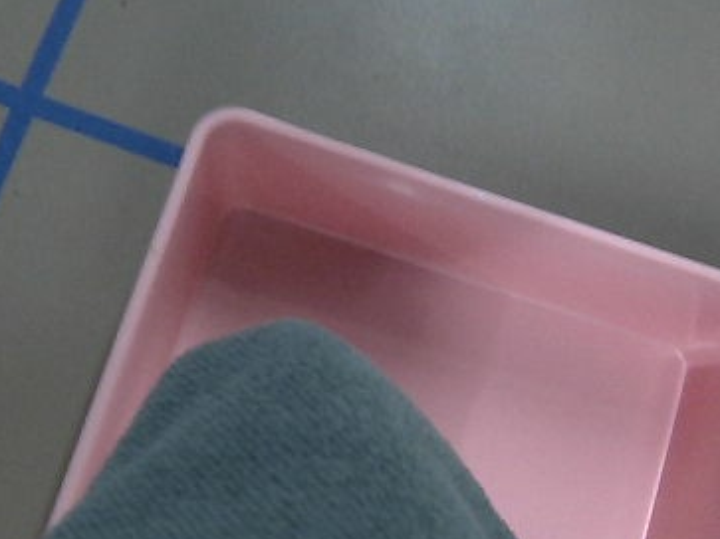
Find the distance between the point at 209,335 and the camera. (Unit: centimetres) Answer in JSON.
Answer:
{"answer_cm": 38.9}
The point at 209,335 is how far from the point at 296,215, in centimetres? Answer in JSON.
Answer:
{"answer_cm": 6.3}
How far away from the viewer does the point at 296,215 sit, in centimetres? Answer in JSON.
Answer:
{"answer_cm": 39.4}
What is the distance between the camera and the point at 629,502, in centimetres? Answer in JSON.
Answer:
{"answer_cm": 40.3}
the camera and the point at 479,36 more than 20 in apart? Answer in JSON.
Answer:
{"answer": false}
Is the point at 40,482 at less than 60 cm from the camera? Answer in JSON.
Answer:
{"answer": true}
